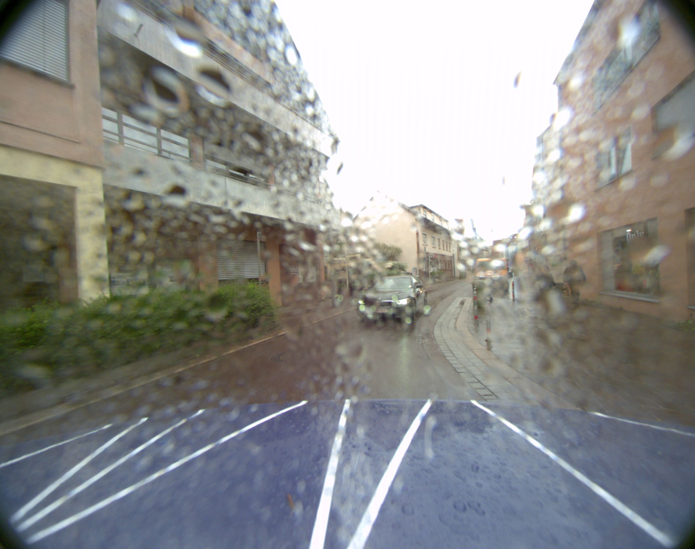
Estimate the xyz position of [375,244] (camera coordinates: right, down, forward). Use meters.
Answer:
(3.18, -4.02, 29.50)

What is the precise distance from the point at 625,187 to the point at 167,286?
14.5 metres

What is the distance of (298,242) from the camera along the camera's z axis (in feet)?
39.6

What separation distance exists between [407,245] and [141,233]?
23821 mm

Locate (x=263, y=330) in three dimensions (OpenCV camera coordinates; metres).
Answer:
(-2.42, 1.51, 6.94)

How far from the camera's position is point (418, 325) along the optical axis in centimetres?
756

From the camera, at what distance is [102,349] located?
3.67 metres

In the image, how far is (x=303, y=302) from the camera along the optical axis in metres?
12.2

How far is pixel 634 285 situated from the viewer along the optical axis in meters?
8.69

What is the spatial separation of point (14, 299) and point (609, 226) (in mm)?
17344

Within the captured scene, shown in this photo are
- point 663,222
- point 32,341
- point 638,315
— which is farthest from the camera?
point 638,315

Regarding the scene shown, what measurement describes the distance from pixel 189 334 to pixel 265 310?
1921 mm

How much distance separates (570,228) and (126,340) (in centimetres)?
1591

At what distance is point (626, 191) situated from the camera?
747 centimetres

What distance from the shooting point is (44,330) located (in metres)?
3.28

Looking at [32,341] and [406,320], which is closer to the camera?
[32,341]

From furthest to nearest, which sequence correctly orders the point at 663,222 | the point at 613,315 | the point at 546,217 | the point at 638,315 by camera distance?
the point at 546,217, the point at 613,315, the point at 638,315, the point at 663,222

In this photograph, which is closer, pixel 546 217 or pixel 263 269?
pixel 263 269

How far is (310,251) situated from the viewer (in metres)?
12.8

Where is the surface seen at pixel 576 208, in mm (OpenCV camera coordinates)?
(9852, -2964, 10548)

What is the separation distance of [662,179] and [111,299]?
12.5 m

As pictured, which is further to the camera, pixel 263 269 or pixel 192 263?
pixel 263 269

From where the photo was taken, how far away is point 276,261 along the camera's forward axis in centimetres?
1092
